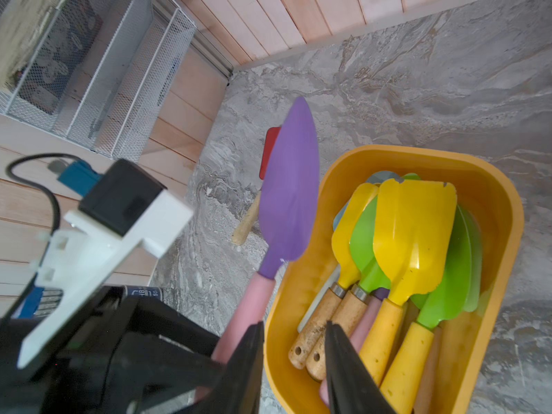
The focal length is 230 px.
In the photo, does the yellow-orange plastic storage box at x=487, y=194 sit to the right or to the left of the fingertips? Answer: right
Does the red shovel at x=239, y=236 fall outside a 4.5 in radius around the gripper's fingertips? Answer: Yep.
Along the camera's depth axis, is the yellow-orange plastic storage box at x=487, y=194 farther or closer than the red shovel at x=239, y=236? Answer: closer
